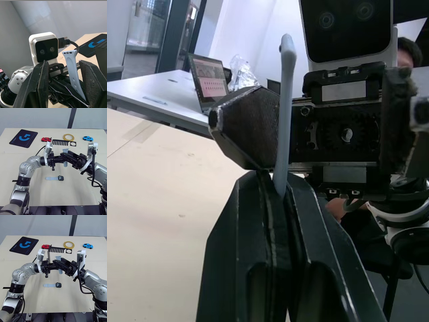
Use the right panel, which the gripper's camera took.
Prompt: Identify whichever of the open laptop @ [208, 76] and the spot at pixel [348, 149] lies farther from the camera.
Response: The open laptop @ [208, 76].

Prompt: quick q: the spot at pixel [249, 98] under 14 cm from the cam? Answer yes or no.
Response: Yes.

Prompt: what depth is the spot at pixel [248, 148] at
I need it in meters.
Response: 0.08 m.

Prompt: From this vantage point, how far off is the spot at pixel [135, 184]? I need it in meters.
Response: 0.37 m.

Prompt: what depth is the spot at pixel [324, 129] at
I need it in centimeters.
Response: 13 cm.

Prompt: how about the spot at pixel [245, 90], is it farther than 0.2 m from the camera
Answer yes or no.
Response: No.

